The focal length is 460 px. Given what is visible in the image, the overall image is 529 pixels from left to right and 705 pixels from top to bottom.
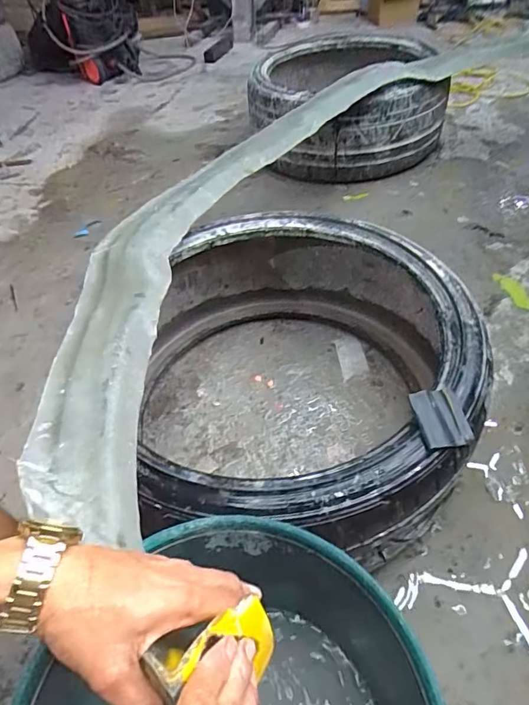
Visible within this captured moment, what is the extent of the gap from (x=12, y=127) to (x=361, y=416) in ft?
7.081

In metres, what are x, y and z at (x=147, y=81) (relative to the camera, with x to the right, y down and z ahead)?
(-0.609, -1.417, 2.414)

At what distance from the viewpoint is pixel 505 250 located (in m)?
1.178

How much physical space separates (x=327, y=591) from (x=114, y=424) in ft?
1.012

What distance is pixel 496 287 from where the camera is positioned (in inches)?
42.60

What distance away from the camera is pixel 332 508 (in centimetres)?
50.2

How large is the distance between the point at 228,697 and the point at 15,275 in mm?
1305

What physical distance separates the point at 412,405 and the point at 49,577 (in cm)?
42.7

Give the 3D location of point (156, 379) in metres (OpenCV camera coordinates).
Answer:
(-0.224, 0.057, 0.955)

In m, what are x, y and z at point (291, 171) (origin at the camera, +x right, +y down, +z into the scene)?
(0.088, -0.592, 1.513)

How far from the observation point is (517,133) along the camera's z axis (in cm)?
163.8

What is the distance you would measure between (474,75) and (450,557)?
2.151 metres

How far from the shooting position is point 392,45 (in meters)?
1.641

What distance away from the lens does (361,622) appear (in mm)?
514

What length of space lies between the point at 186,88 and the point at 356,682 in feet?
8.544

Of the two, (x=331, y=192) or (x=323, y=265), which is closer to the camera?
(x=323, y=265)

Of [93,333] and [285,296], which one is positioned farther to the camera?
[285,296]

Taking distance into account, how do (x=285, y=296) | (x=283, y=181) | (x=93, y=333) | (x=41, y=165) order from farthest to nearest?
(x=41, y=165) > (x=283, y=181) > (x=285, y=296) > (x=93, y=333)

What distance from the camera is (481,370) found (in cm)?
60.1

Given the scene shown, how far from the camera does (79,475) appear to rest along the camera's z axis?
1.481 ft

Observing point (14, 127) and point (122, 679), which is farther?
point (14, 127)

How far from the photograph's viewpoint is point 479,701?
0.575 meters

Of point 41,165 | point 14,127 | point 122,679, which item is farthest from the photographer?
point 14,127
